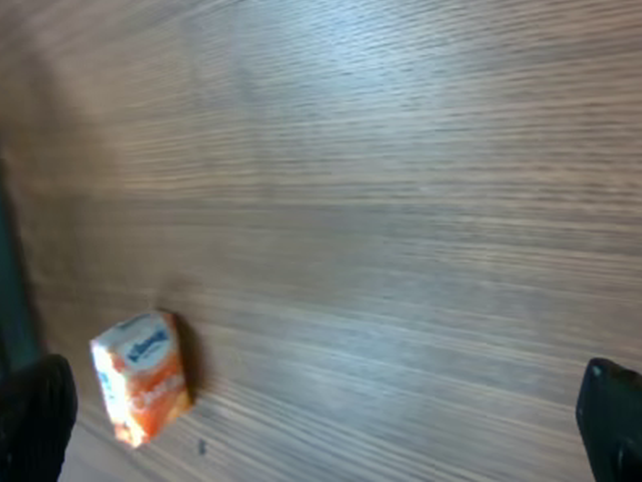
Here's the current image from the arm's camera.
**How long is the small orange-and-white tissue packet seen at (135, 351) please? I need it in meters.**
about 0.075m

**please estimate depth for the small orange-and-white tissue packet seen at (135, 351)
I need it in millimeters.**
about 325mm

